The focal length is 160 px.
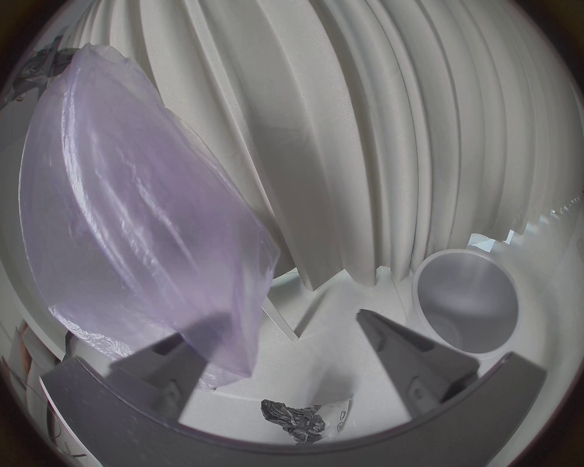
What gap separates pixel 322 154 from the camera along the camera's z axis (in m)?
0.37

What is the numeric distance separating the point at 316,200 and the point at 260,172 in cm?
17.2

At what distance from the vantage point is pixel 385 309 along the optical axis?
0.42 m

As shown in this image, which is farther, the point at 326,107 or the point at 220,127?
the point at 220,127

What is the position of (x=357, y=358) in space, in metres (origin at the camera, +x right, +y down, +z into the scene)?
(0.180, 0.343, 0.343)

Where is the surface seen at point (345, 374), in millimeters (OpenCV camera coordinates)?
(141, 373, 319)

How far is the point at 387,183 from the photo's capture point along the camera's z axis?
358mm

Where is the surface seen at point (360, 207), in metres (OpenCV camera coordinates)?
(0.164, -0.065, 0.354)

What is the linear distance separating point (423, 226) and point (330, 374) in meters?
0.47

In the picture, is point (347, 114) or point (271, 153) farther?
point (271, 153)

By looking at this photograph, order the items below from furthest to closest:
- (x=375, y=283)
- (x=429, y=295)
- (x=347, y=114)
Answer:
(x=375, y=283)
(x=429, y=295)
(x=347, y=114)

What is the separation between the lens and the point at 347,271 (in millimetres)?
573

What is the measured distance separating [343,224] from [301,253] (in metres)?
0.15

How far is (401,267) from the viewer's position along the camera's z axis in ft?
1.43

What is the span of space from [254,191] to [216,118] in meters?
0.24

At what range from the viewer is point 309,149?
36.9cm

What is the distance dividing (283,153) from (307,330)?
0.53m

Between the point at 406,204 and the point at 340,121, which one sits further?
the point at 406,204

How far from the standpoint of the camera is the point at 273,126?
312 millimetres

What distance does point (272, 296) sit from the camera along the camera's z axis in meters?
0.66

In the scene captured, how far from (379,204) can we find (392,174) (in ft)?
0.34

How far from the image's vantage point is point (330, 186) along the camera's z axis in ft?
1.36

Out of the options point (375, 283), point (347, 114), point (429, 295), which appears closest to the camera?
point (347, 114)
